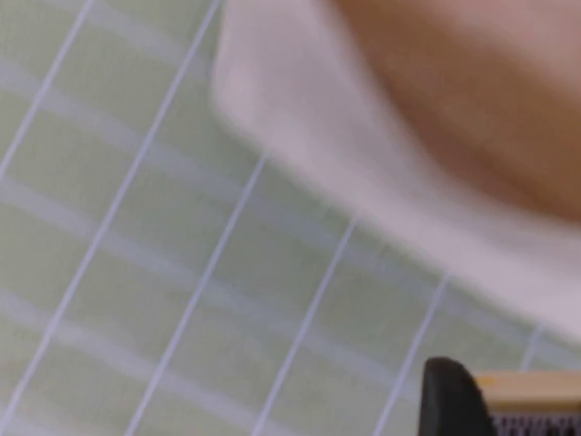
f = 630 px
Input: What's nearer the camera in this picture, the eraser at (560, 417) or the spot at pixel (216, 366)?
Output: The eraser at (560, 417)
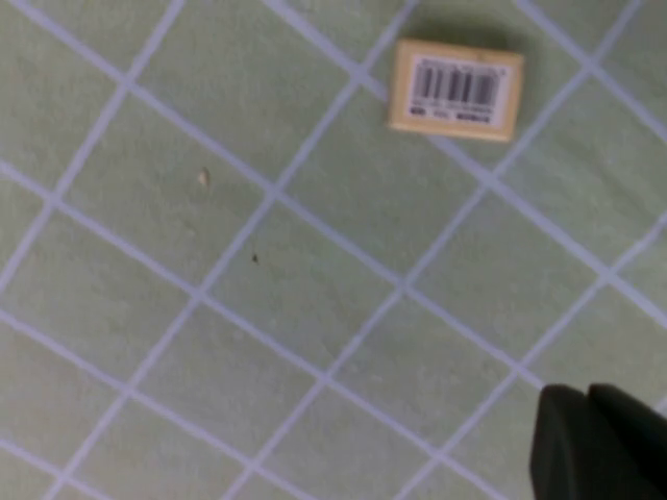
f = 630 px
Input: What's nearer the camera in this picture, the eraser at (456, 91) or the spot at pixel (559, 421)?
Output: The spot at pixel (559, 421)
